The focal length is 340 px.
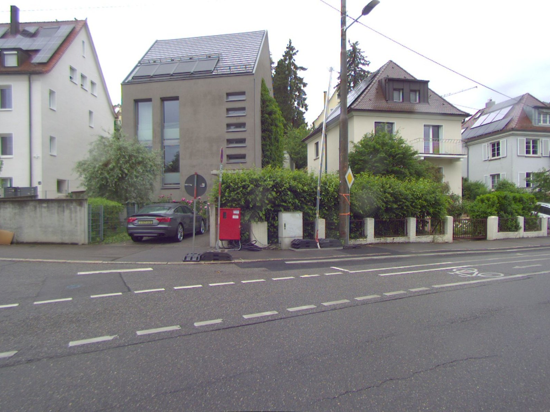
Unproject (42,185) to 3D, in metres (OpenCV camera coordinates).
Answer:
(-15.14, -1.28, 21.51)

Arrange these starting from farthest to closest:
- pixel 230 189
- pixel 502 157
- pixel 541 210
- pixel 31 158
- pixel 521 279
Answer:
1. pixel 502 157
2. pixel 541 210
3. pixel 31 158
4. pixel 230 189
5. pixel 521 279

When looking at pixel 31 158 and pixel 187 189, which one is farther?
pixel 31 158

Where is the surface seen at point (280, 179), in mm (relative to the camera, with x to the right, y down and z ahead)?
(180, -885, 11692)

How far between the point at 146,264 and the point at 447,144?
2444 centimetres

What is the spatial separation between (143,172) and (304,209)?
24.6 feet

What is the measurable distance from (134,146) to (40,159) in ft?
35.4

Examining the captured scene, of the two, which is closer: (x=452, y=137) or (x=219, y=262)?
(x=219, y=262)

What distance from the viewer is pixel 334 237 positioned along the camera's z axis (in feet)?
42.1

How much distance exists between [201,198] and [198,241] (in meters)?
7.33

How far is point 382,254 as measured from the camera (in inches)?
417

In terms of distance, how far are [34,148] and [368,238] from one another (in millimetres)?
21250

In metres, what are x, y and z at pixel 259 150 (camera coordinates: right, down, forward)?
(-0.94, -3.24, 20.65)

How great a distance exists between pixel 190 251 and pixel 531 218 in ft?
66.8

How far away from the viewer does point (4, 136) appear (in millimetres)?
23782

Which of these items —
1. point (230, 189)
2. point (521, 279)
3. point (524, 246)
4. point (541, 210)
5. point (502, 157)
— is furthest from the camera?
point (502, 157)

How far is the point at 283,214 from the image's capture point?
11395mm

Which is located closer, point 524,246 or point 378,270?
point 378,270

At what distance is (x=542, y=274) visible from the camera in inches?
325

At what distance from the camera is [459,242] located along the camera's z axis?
14.8 m

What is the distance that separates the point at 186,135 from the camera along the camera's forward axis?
18741mm

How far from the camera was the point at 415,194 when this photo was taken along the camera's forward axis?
15140 mm

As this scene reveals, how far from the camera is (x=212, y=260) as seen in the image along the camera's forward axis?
8673mm
